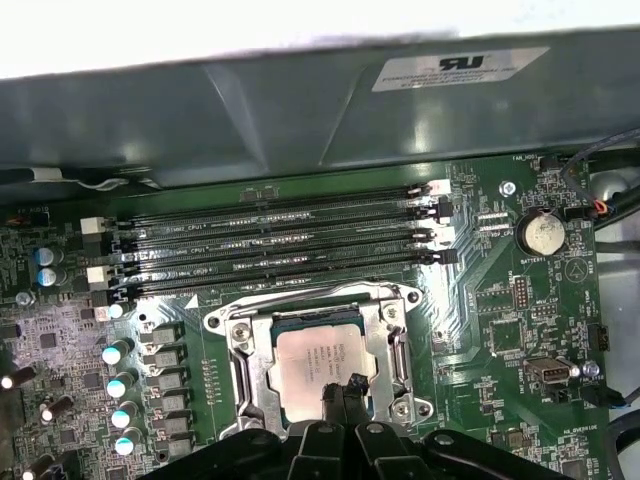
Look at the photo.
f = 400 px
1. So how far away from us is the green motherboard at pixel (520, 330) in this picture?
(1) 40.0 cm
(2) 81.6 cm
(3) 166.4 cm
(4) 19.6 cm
4
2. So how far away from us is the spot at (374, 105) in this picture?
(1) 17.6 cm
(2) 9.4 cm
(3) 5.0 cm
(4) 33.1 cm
2
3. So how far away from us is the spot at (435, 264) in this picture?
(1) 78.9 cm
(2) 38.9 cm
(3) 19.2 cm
3
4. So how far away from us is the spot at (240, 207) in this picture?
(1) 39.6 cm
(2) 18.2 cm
2
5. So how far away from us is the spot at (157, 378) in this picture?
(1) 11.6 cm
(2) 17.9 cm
2
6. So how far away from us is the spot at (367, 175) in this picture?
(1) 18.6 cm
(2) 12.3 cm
1
